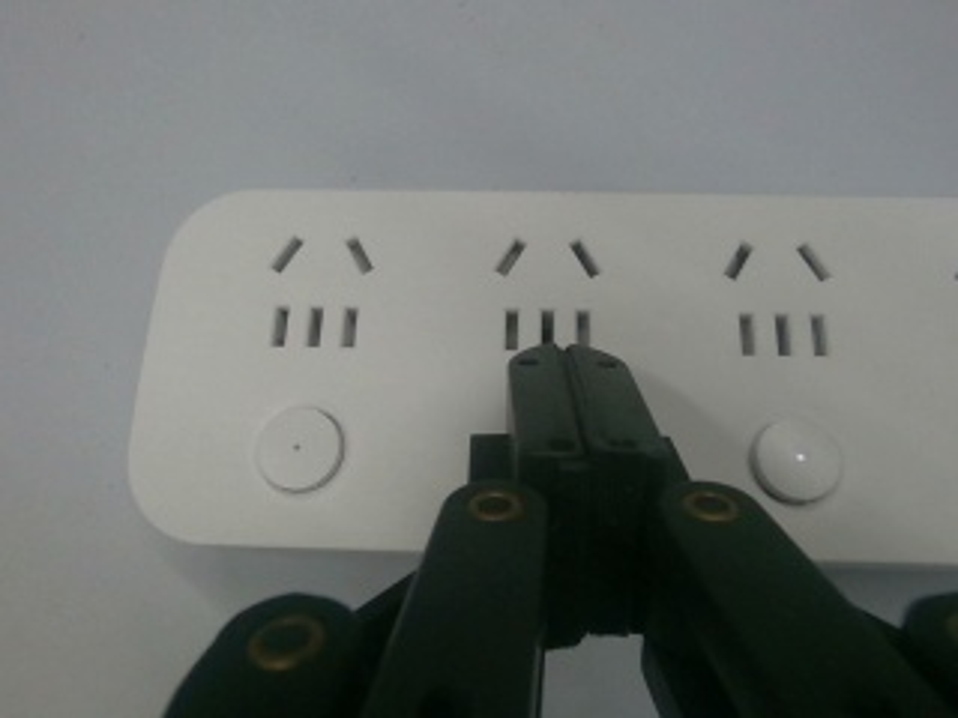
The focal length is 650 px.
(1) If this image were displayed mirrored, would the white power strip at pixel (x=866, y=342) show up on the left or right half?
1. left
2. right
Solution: 1
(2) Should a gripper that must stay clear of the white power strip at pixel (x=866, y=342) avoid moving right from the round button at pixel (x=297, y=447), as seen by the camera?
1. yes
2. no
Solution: 1
